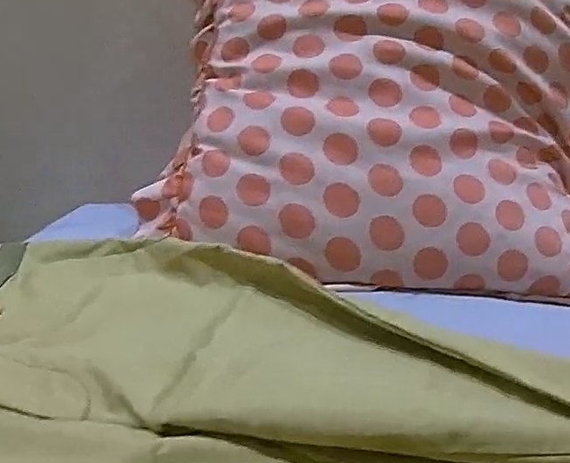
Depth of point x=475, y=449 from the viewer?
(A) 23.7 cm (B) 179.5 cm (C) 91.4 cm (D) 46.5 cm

A

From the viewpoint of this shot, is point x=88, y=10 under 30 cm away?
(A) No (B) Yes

A

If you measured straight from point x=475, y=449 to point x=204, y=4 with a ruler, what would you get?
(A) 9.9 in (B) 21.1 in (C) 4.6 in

B

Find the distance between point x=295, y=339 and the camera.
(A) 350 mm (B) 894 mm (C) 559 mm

A

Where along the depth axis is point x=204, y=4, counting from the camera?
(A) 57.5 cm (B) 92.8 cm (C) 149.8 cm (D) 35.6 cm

A

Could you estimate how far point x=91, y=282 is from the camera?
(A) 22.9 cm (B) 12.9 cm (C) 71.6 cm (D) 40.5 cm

D

